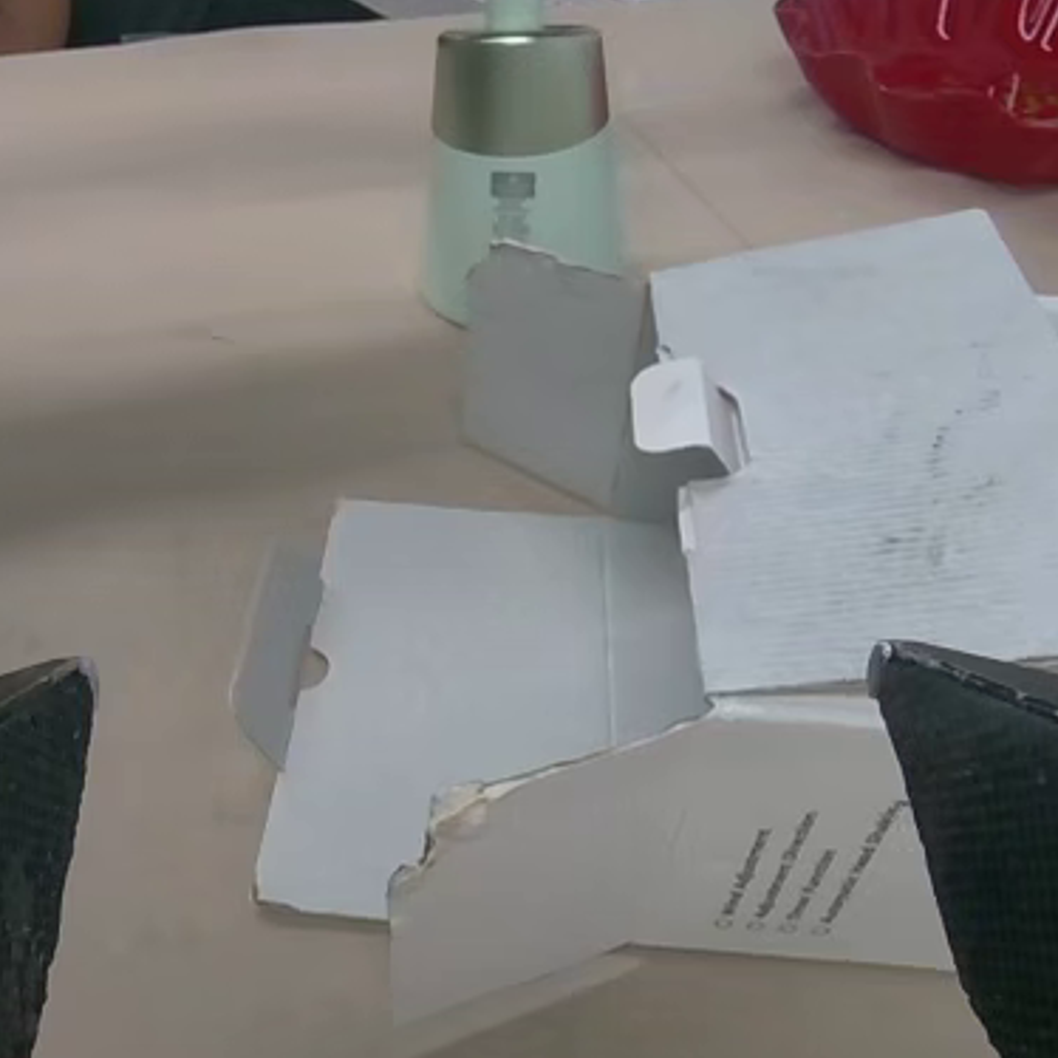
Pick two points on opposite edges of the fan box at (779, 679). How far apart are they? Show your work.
Physical span ≈ 17.0 cm
Endpoints: (746, 258), (802, 958)
Apparent span = √((802 - 746)² + (958 - 258)²) = 702 px
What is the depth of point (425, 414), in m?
0.389
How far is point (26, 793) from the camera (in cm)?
8.5
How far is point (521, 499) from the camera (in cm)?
35.8
